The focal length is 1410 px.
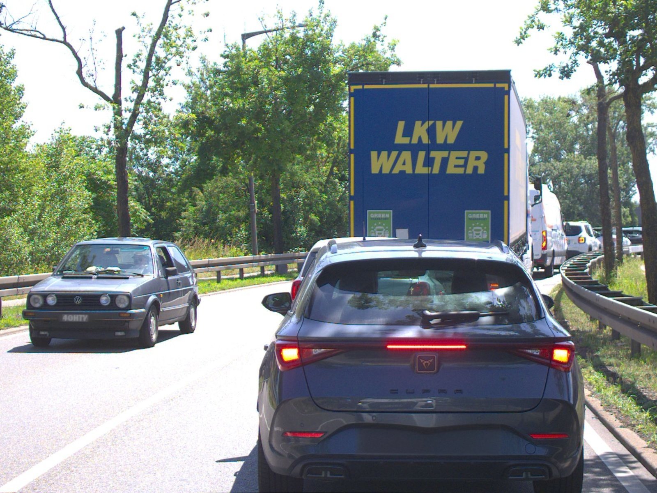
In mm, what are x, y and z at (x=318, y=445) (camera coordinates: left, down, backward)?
(49, 943, -6705)

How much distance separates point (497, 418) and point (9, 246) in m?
29.5

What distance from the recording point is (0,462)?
364 inches

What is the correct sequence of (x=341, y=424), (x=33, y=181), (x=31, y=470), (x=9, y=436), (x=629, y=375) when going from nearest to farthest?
(x=341, y=424), (x=31, y=470), (x=9, y=436), (x=629, y=375), (x=33, y=181)

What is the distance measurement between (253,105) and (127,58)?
370 inches

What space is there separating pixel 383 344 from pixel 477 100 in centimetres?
1574

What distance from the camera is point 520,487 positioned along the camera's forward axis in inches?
263

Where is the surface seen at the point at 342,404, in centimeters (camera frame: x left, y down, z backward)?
(-7, 75, -675)

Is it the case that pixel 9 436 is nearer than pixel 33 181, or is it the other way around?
pixel 9 436

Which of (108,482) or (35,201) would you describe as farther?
(35,201)

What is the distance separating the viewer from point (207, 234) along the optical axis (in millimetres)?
58614

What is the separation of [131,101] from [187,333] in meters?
12.6

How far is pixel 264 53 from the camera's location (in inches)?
1696

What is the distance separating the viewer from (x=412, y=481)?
6737 millimetres

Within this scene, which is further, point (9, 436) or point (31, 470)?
point (9, 436)

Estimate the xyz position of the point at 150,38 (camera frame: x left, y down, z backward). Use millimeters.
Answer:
(3940, -4561, -31084)

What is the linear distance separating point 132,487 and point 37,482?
1.98 feet

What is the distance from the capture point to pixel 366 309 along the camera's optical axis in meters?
6.82

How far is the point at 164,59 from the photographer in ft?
105

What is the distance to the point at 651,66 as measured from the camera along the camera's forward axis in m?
18.5

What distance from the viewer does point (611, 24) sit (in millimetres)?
18364

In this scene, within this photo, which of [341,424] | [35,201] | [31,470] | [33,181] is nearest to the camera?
[341,424]

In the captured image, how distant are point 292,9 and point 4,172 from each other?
1347 cm
